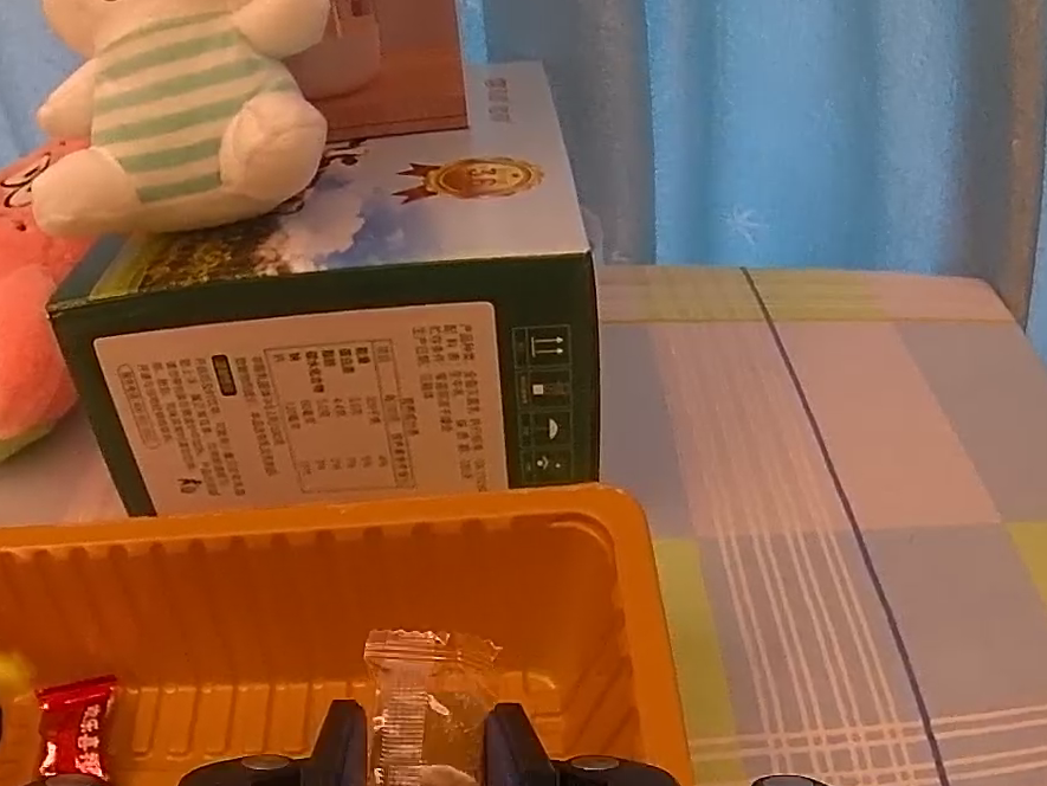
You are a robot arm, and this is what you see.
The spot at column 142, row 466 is 4.7 centimetres above the tabletop.
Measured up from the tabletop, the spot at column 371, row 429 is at 5.8 centimetres.
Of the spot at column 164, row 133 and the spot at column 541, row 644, the spot at column 164, row 133 is higher.
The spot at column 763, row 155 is 3.1 centimetres above the tabletop.
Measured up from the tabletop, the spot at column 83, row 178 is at 16.4 centimetres.
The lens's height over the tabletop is 26.0 centimetres.
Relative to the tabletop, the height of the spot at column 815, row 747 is 0.0 centimetres.
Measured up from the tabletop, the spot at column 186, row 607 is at 4.3 centimetres.
